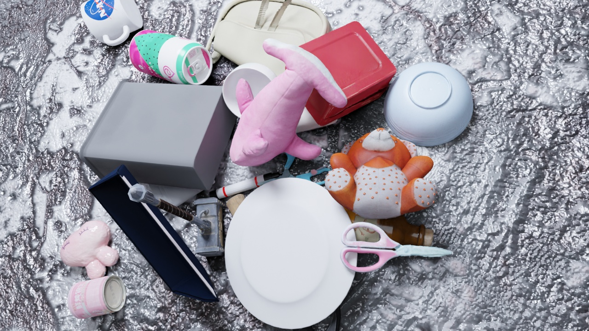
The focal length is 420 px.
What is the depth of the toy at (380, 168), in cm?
67.0
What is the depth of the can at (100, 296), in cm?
77.0
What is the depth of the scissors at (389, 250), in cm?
63.2
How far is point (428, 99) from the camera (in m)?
0.673
